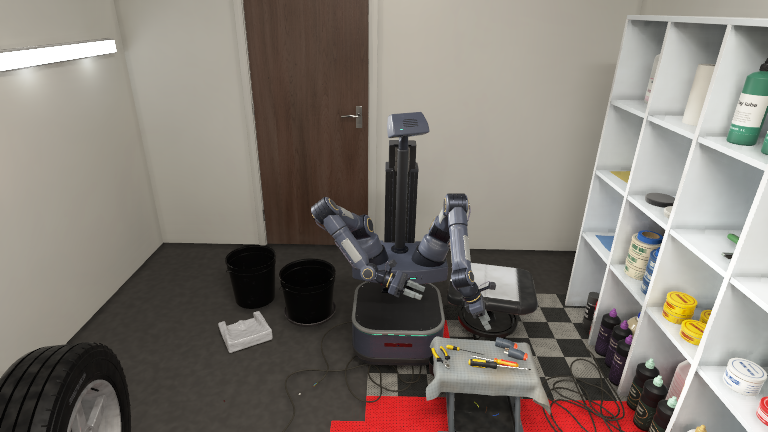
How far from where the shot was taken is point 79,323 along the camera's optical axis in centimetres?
260.9

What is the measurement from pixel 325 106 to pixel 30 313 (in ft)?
6.587

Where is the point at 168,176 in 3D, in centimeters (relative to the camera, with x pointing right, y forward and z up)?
(-156.9, 334.8, 28.8)

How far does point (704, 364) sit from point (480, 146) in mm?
1923

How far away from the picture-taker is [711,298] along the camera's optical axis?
6.534ft

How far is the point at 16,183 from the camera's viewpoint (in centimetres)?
214.5

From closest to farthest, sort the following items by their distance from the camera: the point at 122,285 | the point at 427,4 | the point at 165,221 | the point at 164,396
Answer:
the point at 164,396
the point at 427,4
the point at 122,285
the point at 165,221

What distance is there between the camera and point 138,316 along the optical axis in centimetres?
274.5

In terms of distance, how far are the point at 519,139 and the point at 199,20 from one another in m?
2.245

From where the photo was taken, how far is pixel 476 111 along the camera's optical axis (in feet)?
10.256

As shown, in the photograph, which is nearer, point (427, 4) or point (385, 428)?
point (385, 428)

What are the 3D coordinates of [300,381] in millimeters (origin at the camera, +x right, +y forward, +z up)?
(-416, 2292, -825)

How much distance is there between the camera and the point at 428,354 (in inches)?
90.95

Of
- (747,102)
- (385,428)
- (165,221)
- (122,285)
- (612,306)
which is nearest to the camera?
(747,102)

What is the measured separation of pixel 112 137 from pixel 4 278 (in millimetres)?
1114

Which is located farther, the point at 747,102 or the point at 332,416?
the point at 332,416

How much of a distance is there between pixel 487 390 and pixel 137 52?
2.919m

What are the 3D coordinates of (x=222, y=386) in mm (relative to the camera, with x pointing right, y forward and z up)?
(-792, 2254, -836)

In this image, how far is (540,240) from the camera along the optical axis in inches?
138.86

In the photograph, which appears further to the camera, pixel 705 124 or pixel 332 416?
pixel 332 416

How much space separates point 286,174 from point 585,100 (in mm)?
2127

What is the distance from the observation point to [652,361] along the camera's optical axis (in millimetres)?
2049

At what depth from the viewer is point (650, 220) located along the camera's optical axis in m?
2.242
